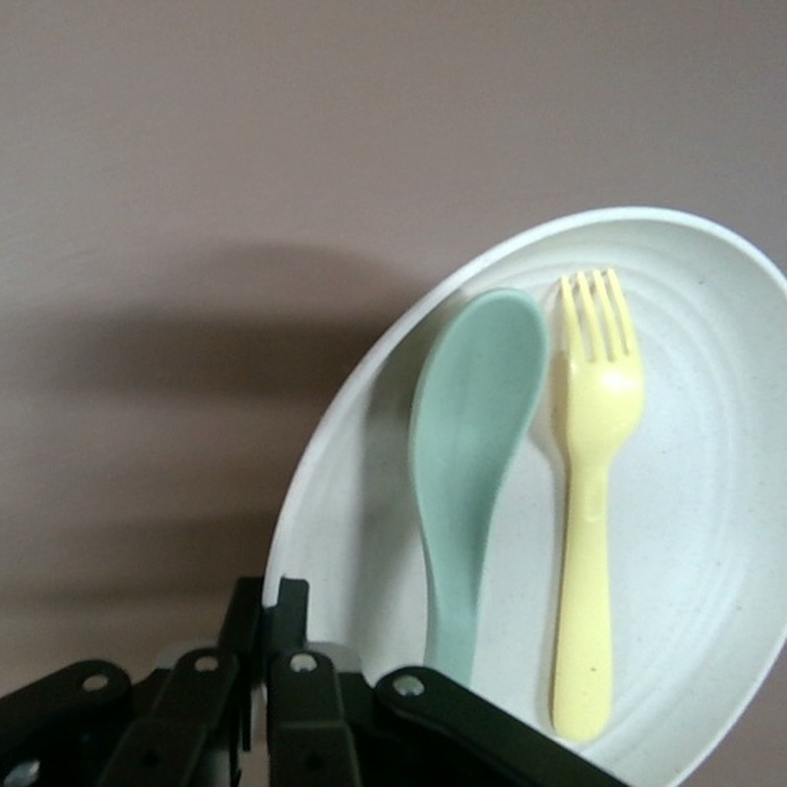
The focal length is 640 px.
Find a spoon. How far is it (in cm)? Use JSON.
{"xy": [477, 392], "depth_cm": 16.1}
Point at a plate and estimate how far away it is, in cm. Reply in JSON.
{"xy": [718, 479], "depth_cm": 20.9}
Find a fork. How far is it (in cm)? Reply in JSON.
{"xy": [605, 368], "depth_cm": 17.9}
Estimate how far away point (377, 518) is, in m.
0.176
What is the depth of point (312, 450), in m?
0.147
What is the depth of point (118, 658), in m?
0.235
